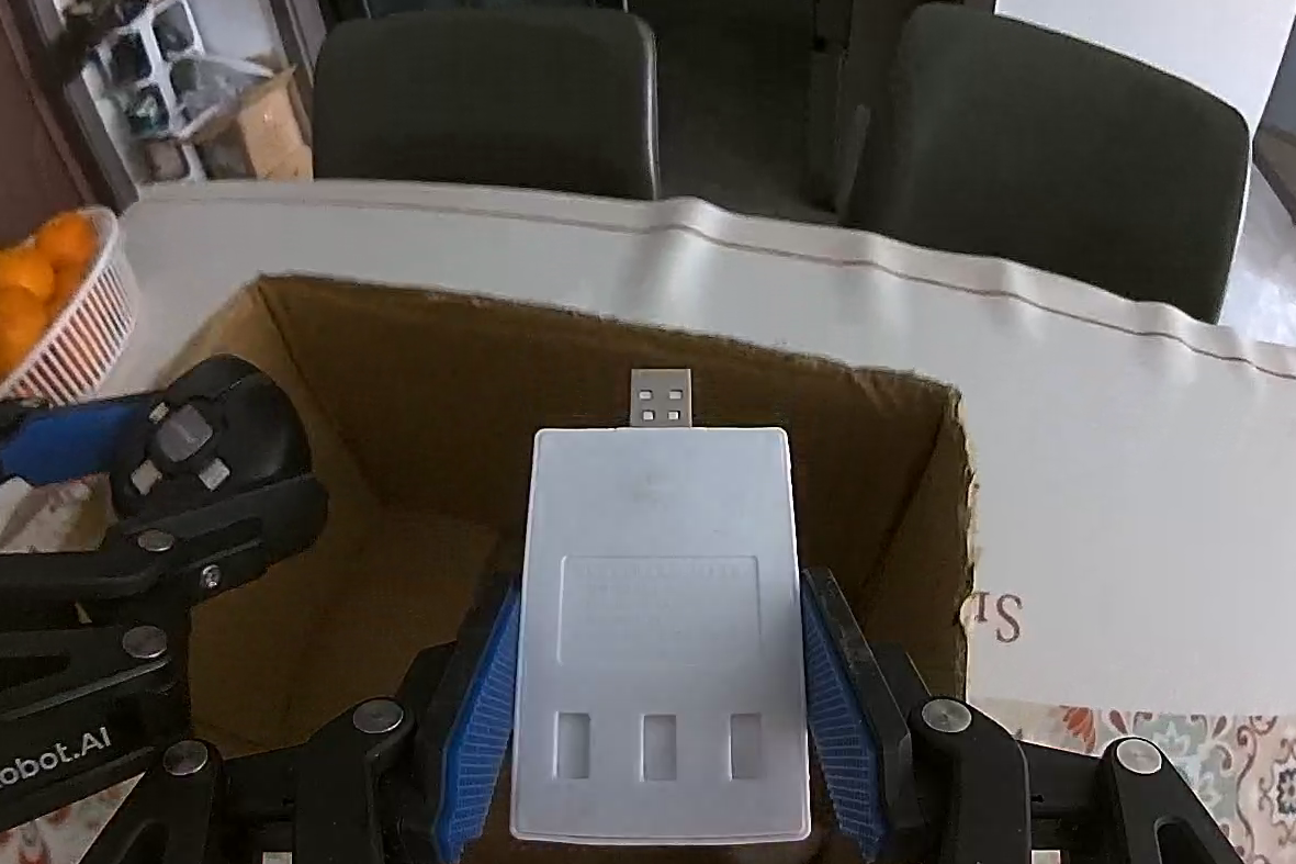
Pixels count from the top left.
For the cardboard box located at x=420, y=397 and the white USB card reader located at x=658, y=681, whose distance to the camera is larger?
The cardboard box
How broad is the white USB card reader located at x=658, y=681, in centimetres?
4.7 cm
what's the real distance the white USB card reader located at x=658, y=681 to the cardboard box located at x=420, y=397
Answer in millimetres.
156 mm
